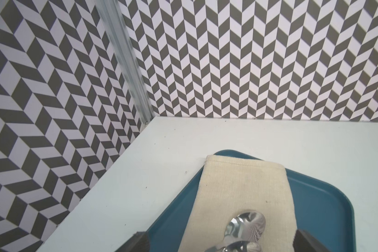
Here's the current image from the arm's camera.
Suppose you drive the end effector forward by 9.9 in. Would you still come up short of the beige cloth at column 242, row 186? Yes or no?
No.
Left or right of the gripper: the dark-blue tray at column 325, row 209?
Right.
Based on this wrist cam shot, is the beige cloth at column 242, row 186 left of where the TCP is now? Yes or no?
No.
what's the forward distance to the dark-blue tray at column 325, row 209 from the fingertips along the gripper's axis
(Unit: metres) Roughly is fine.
0.09 m.
